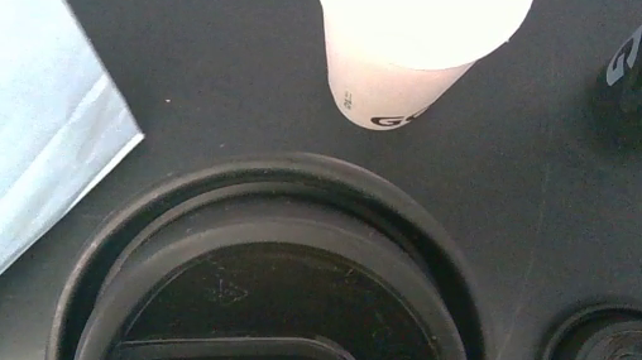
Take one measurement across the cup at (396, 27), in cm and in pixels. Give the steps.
Real size ~ 7.7 cm
Opposite edges: (325, 27), (518, 27)
Size in the image = 518 - 325 = 193 px
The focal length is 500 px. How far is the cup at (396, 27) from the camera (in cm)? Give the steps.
Depth = focal length * real size / size in the image = 500 * 7.7 / 193 = 19.9 cm
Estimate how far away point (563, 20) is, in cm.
30.7
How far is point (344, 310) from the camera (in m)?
0.09
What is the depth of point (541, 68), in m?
0.30
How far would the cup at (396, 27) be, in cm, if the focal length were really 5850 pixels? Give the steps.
Depth = focal length * real size / size in the image = 5850 * 7.7 / 193 = 233.4 cm
